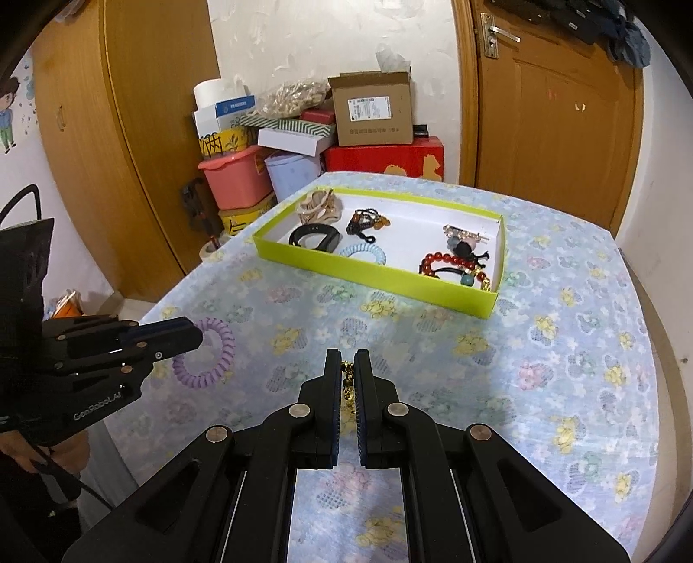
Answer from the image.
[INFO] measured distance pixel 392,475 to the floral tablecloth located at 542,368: 145 millimetres.
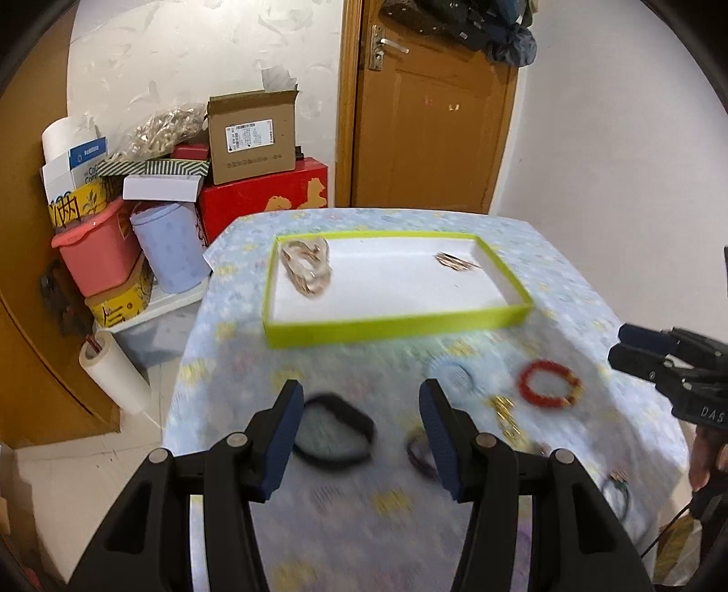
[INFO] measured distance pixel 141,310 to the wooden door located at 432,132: 1200 millimetres.
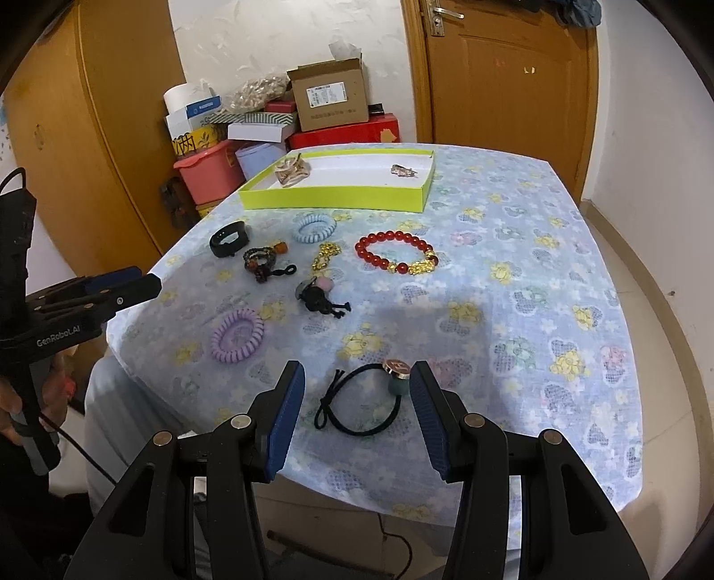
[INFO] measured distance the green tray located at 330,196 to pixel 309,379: 236 millimetres.
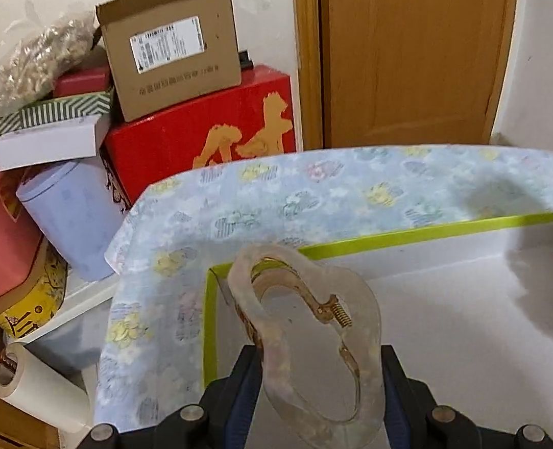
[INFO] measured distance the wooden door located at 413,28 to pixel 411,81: 182 millimetres.
